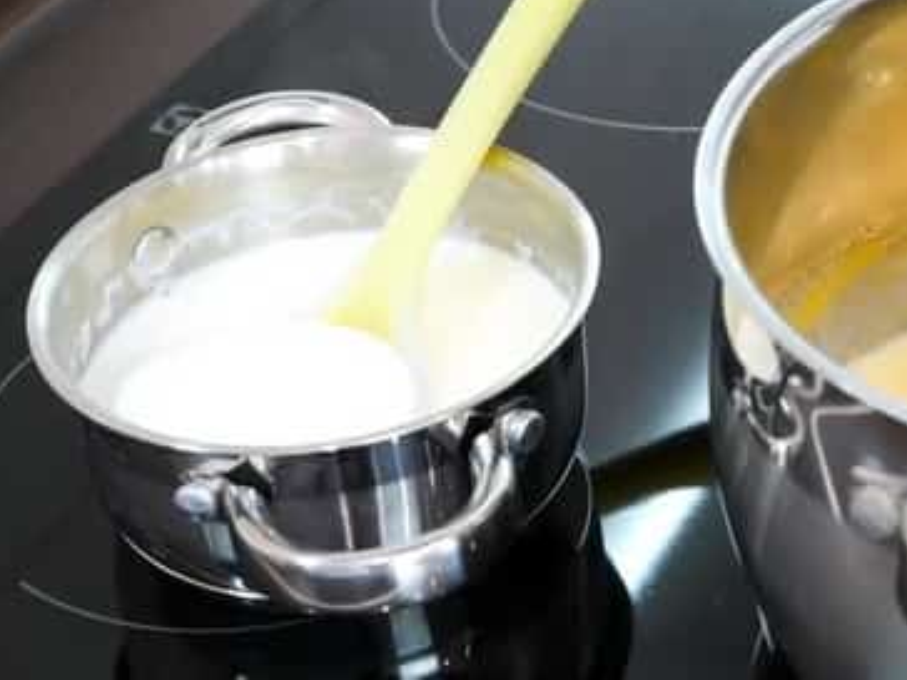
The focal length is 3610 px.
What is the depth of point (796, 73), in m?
0.776
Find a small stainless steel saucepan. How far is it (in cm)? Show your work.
Position in the image: (337, 486)
Edges: (148, 178), (492, 561)
Span in the image = sqrt((492 - 148)^2 + (561 - 178)^2) = 515 px
True span ≈ 10.8 cm
Distance = focal length * true span / span in the image = 3610 * 10.8 / 515 = 75.7 cm
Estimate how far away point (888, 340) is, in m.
0.864
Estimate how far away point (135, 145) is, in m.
0.912
